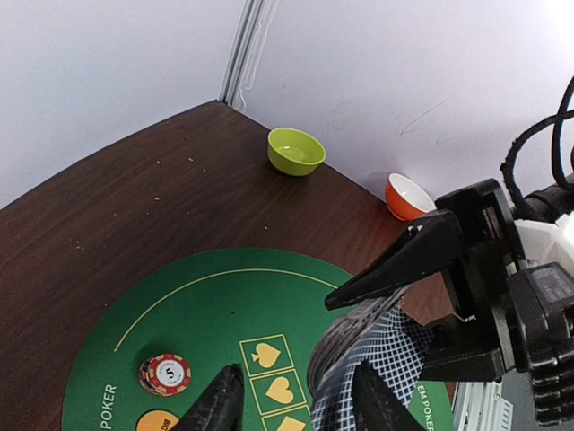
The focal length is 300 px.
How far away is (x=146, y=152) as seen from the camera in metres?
0.475

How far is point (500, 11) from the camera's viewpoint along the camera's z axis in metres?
0.359

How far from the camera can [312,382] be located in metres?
0.108

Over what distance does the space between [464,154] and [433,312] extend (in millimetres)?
321

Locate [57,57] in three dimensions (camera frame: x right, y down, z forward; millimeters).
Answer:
(-321, -224, 277)

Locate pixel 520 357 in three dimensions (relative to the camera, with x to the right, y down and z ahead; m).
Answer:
(0.114, 0.067, 0.113)

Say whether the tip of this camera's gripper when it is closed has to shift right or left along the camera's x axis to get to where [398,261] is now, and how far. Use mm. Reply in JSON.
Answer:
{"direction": "right", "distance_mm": 46}

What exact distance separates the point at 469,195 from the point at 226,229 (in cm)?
35.5

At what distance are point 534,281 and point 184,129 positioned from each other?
59.7 cm

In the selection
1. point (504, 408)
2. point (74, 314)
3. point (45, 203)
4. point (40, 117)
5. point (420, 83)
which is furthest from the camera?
point (420, 83)

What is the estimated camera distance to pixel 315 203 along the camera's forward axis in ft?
1.758

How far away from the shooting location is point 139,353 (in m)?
0.274

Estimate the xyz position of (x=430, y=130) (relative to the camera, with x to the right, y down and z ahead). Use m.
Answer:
(0.271, -0.189, 0.548)

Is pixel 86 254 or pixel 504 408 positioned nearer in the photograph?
pixel 86 254

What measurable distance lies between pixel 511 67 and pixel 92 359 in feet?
2.504

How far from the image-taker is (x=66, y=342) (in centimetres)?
24.6

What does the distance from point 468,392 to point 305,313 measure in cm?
29.8

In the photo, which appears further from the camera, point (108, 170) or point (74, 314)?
point (108, 170)

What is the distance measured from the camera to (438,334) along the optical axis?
0.153 m

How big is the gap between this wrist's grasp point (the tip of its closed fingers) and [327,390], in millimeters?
12

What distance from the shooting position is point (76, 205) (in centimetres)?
35.8

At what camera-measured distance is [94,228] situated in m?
0.348

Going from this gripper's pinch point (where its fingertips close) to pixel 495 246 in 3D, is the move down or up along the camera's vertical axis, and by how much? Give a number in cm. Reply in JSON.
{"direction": "up", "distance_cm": 4.2}

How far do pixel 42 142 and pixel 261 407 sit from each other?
464 mm

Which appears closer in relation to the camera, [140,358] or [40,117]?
[140,358]

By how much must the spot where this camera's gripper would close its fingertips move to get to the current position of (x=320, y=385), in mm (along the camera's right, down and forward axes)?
(8, 6, 5)

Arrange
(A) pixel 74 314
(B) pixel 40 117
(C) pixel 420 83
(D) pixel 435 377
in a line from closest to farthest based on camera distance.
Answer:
(D) pixel 435 377, (A) pixel 74 314, (B) pixel 40 117, (C) pixel 420 83
